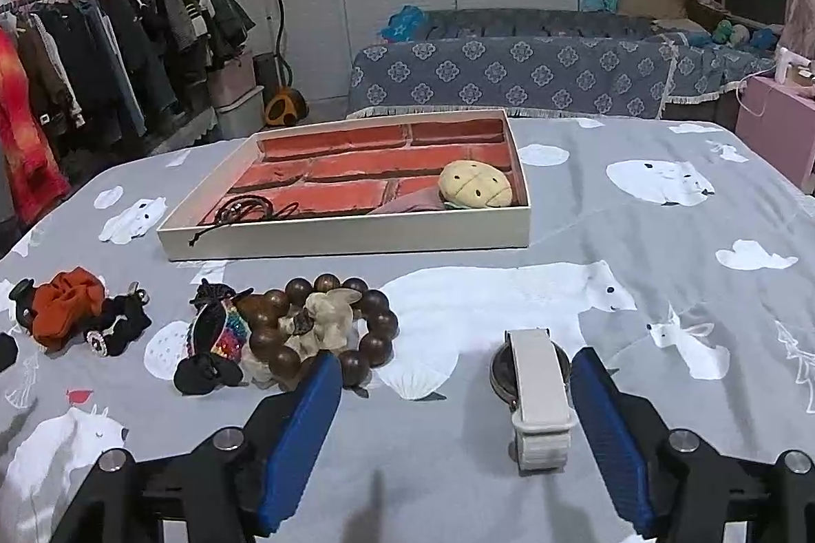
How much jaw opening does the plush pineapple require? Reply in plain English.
Side to side, the width of the plush pineapple is about 5.5 centimeters.

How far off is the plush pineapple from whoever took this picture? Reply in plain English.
The distance between the lens and the plush pineapple is 32.3 centimeters.

